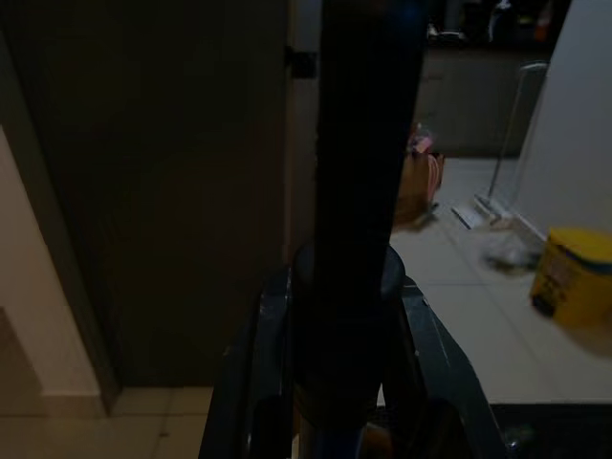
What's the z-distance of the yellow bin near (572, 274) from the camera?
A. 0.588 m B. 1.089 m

B

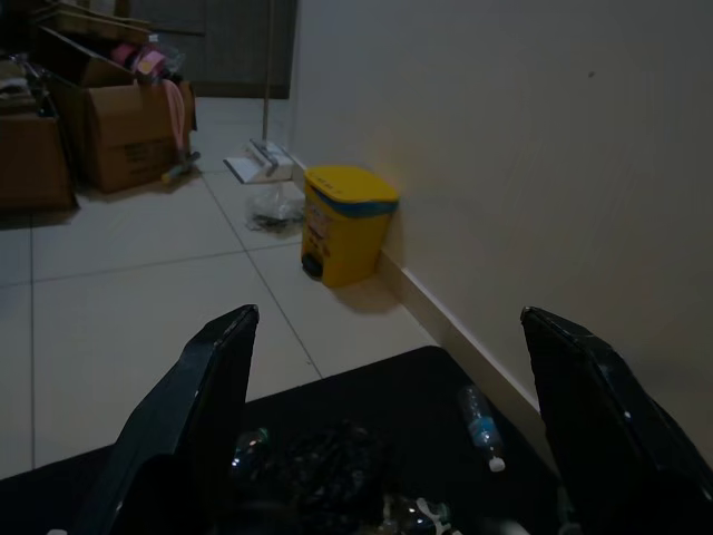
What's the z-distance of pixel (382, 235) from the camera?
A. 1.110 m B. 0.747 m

A

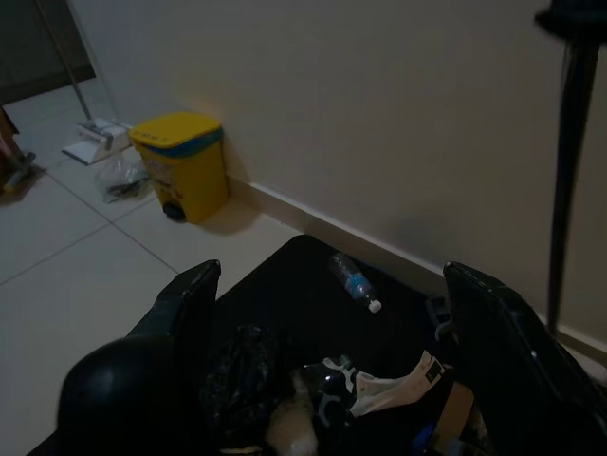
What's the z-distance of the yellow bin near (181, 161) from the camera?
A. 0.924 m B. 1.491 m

A

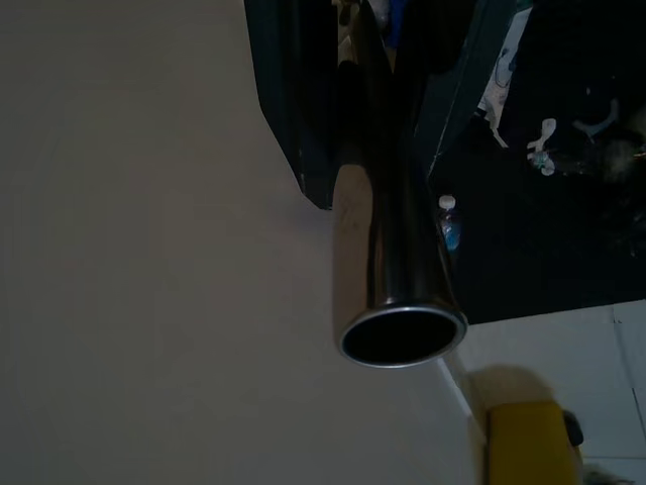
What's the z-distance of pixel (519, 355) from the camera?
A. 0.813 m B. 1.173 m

A

